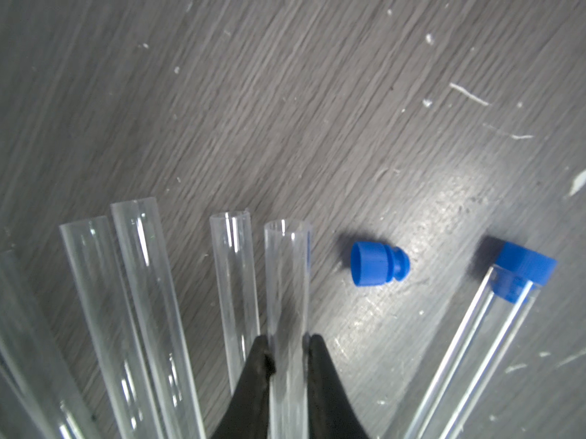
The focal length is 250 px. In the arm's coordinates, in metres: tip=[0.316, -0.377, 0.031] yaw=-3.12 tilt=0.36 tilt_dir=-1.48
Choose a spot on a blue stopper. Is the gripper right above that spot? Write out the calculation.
Blue stopper: pixel (378, 262)
Spot straight below the gripper: (280, 352)
Error right in the picture ≈ 0.037 m
Error up in the picture ≈ 0.034 m
Picture right, in the arm's axes = (cos(yaw), sin(yaw)) = (cos(-3.12), sin(-3.12)) = (-1.000, -0.022)
Picture up, in the arm's axes = (-sin(yaw), cos(yaw)) = (0.022, -1.000)
Move = error right × picture right + error up × picture up = 0.037 × (-1.000, -0.022) + 0.034 × (0.022, -1.000) = (-0.036, -0.035) m
New position = tip + move = (0.316, -0.377) + (-0.036, -0.035) = (0.280, -0.412) m
Length of the move = √((-0.036)² + (-0.035)²) = 0.050 m
Lined up (within 0.02 m)? 0.050 ≥ 0.02, so no
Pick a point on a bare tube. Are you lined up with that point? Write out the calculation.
Bare tube: pixel (88, 236)
Spot straight below the gripper: (280, 352)
Error right in the picture ≈ -0.082 m
Error up in the picture ≈ 0.041 m
Picture right, in the arm's axes = (cos(yaw), sin(yaw)) = (cos(-3.12), sin(-3.12)) = (-1.000, -0.022)
Picture up, in the arm's axes = (-sin(yaw), cos(yaw)) = (0.022, -1.000)
Move = error right × picture right + error up × picture up = -0.082 × (-1.000, -0.022) + 0.041 × (0.022, -1.000) = (0.083, -0.039) m
New position = tip + move = (0.316, -0.377) + (0.083, -0.039) = (0.399, -0.416) m
Length of the move = √(0.083² + (-0.039)²) = 0.092 m
Lined up (within 0.02 m)? 0.092 ≥ 0.02, so no
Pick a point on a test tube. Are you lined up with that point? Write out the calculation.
Test tube: pixel (230, 224)
Spot straight below the gripper: (280, 352)
Error right in the picture ≈ -0.021 m
Error up in the picture ≈ 0.045 m
Picture right, in the arm's axes = (cos(yaw), sin(yaw)) = (cos(-3.12), sin(-3.12)) = (-1.000, -0.022)
Picture up, in the arm's axes = (-sin(yaw), cos(yaw)) = (0.022, -1.000)
Move = error right × picture right + error up × picture up = -0.021 × (-1.000, -0.022) + 0.045 × (0.022, -1.000) = (0.022, -0.045) m
New position = tip + move = (0.316, -0.377) + (0.022, -0.045) = (0.338, -0.422) m
Length of the move = √(0.022² + (-0.045)²) = 0.050 m
Lined up (within 0.02 m)? 0.050 ≥ 0.02, so no
